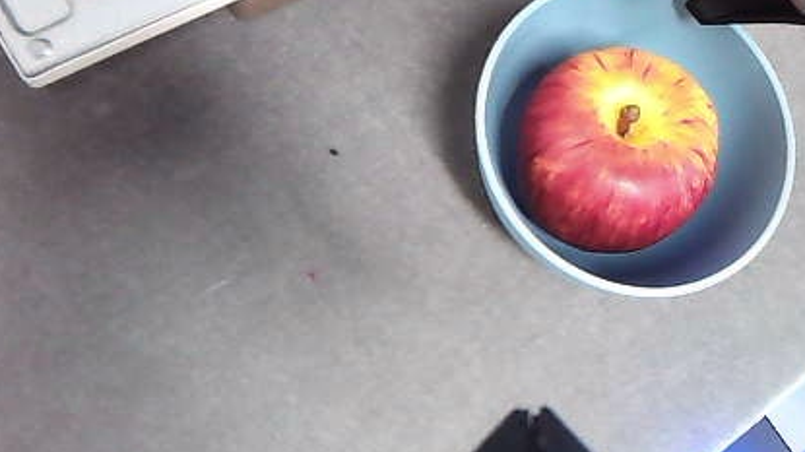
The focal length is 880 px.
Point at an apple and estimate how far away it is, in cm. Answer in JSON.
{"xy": [617, 127], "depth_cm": 30.5}
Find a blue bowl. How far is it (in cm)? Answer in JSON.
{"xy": [600, 10], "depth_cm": 34.0}
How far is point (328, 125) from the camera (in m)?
0.344
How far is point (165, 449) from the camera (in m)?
0.305
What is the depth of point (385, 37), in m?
0.358
